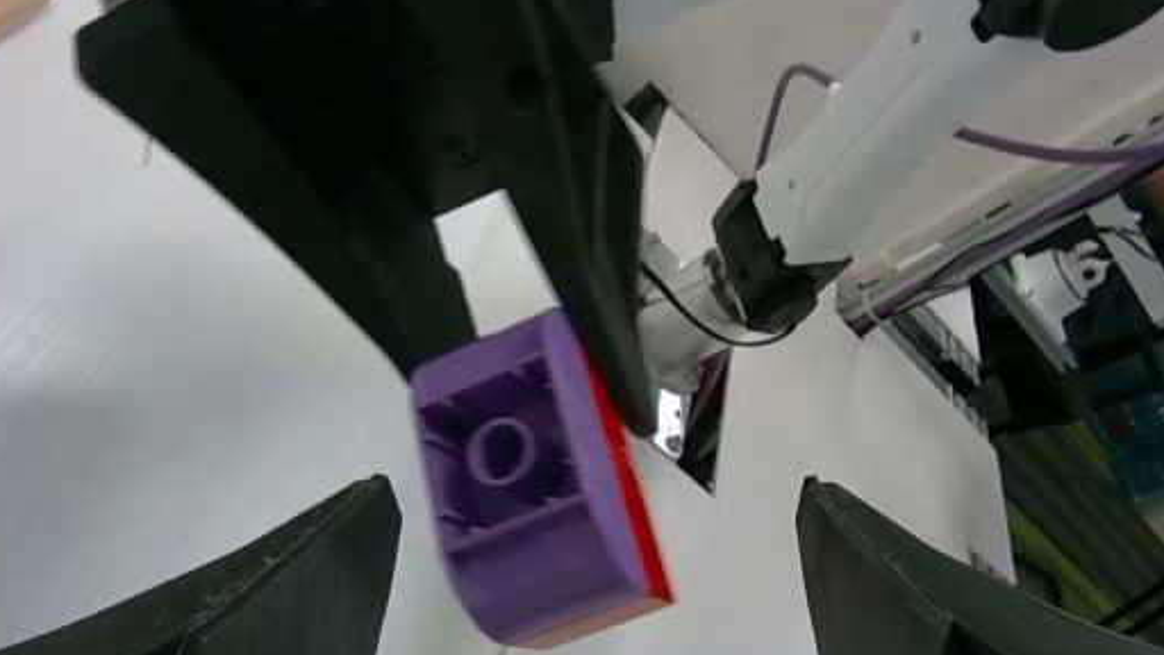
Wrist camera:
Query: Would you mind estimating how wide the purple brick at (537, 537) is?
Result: 3.5 centimeters
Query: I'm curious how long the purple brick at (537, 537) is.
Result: 5.9 centimeters
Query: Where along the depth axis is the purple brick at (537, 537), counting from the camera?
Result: 16.2 centimeters
